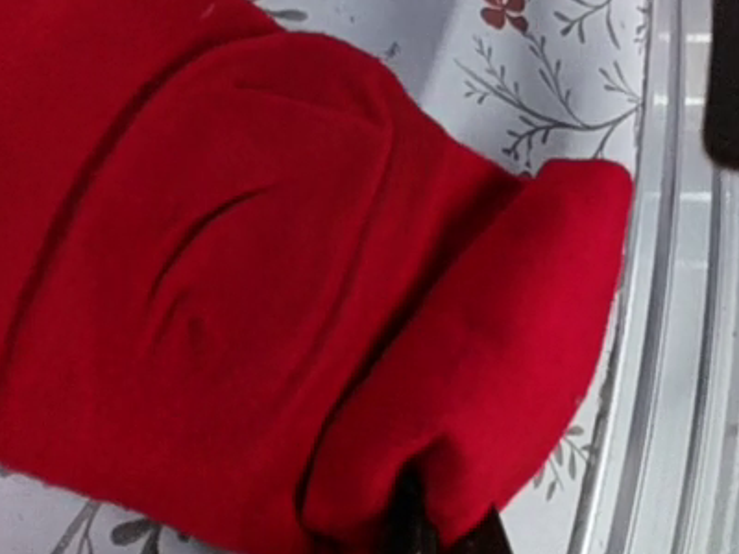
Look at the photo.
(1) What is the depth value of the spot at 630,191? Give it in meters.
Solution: Approximately 0.108 m.
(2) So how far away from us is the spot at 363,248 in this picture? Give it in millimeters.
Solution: The depth is 100 mm.
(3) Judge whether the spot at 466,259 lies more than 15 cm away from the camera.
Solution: no
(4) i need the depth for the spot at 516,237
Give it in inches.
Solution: About 3.9 in.
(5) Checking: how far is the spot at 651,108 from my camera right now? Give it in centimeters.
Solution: It's about 17.4 cm away.
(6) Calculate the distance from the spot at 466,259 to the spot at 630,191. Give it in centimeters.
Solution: They're about 3.5 cm apart.
